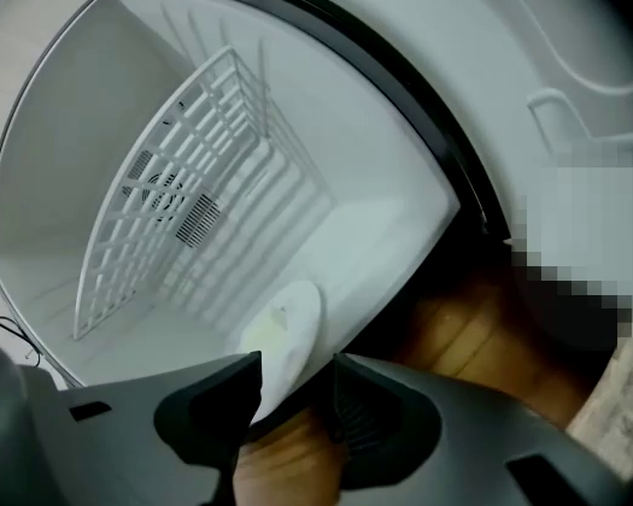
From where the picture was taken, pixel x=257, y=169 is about 25.7 cm away.
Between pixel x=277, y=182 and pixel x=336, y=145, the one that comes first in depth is pixel x=336, y=145.
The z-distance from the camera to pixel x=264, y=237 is 28.2 cm.
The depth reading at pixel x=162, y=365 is 17.3 cm.
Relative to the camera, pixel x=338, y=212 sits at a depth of 27.8 cm.
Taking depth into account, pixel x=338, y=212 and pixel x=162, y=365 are 34.6 cm apart.
